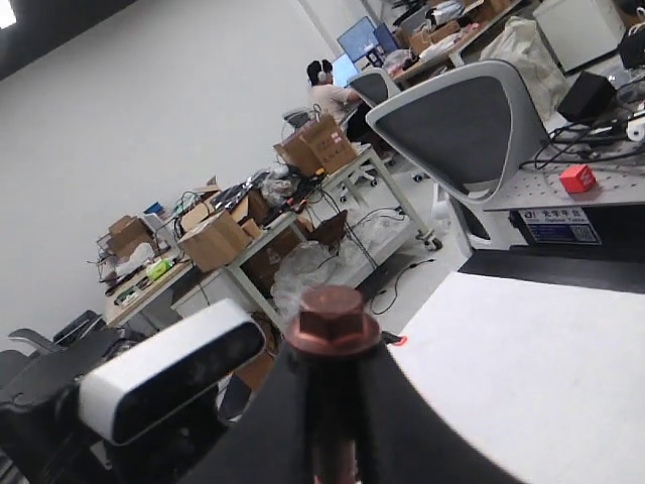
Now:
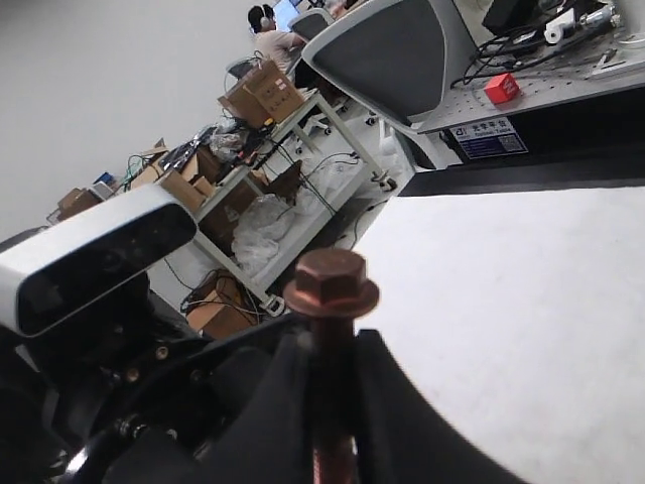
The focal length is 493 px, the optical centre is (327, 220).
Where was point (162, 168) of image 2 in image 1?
[214, 207]
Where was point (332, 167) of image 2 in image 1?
[377, 221]
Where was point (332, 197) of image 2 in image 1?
[375, 250]
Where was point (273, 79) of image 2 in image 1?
[329, 132]
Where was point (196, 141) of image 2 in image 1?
[248, 184]
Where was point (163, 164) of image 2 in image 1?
[215, 203]
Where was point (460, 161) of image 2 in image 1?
[524, 242]
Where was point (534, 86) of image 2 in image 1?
[613, 180]
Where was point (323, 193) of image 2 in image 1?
[366, 246]
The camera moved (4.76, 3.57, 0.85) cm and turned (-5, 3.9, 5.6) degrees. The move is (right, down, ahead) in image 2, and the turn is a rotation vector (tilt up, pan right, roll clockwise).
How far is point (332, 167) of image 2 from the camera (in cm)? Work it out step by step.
Same point in image 1: (377, 221)
Lens distortion: small
Without the rotation = (377, 221) rotated by (5, -3.9, -5.6) degrees = (341, 175)
Parallax in x = 341 - 332 = 9 px, too small to triangulate
Depth by eye ≈ 256.3 cm
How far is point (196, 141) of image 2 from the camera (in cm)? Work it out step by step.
Same point in image 1: (248, 184)
Lens distortion: small
Without the rotation = (248, 184) rotated by (5, -3.9, -5.6) degrees = (207, 149)
Parallax in x = 207 - 196 = 11 px
Pixels from centre = 207 - 327 = -120 px
Depth = (focal length * move right - pixels from centre * move ahead) / parallax = (493 * 4.76 - (-120) * 0.85) / 11 = (2346.68 - (-102)) / 11 = 2448.68 / 11 = 222.6 cm
